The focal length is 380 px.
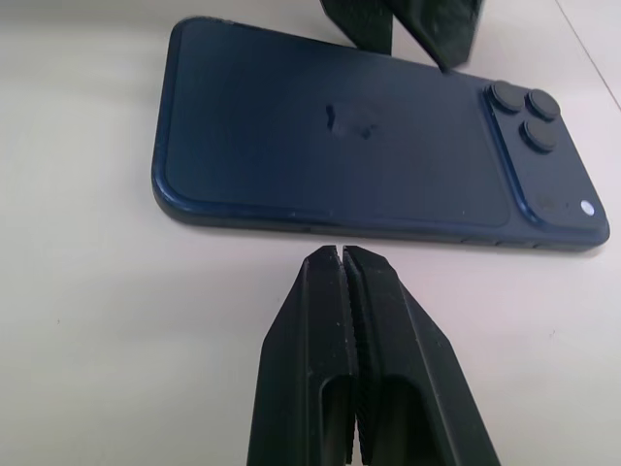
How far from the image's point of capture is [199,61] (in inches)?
5.23

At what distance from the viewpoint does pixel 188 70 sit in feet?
0.426

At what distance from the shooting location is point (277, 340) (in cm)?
6.4

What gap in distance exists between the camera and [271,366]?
2.37 inches

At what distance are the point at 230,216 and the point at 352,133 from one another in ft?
0.181

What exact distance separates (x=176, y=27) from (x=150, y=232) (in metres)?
0.079

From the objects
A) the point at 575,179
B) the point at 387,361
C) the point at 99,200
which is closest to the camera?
the point at 387,361

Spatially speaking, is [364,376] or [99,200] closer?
[364,376]

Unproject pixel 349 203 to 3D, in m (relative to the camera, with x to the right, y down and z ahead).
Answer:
(0.014, -0.009, 0.123)

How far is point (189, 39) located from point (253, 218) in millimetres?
74

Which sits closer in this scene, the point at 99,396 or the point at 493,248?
the point at 99,396

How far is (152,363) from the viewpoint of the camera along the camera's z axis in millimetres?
96

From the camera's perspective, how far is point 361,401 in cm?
5.9

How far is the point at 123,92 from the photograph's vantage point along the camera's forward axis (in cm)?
13.2

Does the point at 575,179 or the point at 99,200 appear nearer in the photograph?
the point at 99,200

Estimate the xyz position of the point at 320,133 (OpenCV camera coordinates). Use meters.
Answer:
(0.005, -0.034, 0.133)

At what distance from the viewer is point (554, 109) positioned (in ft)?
0.582

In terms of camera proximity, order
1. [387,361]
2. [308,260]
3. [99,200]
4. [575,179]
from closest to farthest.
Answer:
[387,361], [308,260], [99,200], [575,179]

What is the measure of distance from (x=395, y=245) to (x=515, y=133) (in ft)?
0.274

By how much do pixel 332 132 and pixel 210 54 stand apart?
2.04 inches

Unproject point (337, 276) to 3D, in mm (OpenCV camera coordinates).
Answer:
(6, 8, 74)

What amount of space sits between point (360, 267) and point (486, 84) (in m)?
0.146

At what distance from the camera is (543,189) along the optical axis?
15.3cm
